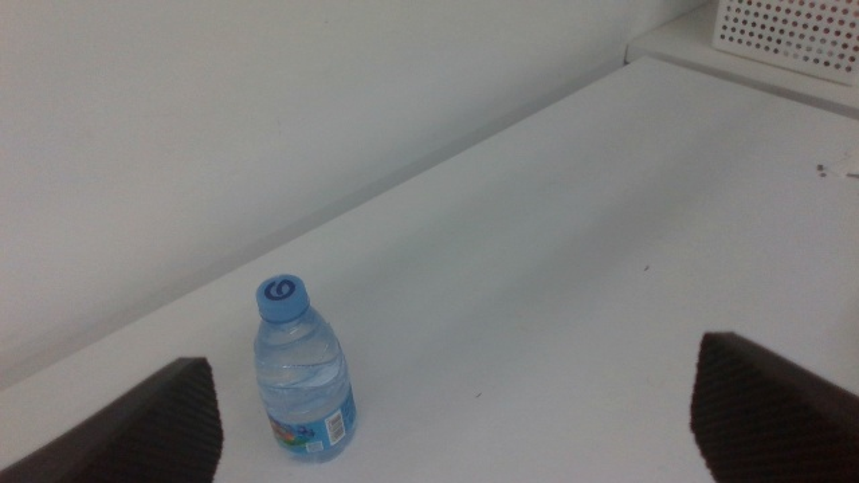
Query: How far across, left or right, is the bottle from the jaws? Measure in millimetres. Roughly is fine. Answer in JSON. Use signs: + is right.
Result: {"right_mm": -89}
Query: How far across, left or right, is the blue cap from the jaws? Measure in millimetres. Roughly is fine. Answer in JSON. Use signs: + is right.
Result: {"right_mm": -98}
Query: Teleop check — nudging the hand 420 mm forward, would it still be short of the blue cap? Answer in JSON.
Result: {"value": false}
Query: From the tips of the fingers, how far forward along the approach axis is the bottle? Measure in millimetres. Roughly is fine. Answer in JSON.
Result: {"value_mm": 247}
